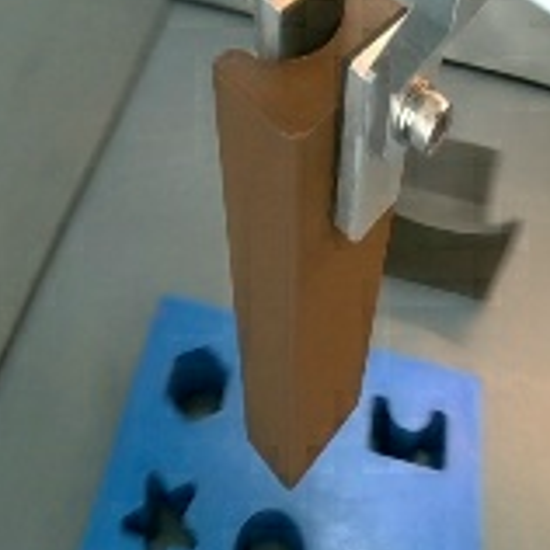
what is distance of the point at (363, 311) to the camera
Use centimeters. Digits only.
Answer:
20.0
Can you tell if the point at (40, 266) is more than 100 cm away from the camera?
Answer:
No.
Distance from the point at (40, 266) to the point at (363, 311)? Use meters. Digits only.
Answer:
0.343
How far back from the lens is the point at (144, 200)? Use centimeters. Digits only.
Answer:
49.6
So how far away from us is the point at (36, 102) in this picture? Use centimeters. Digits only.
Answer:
43.0
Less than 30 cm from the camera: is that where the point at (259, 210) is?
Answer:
Yes.
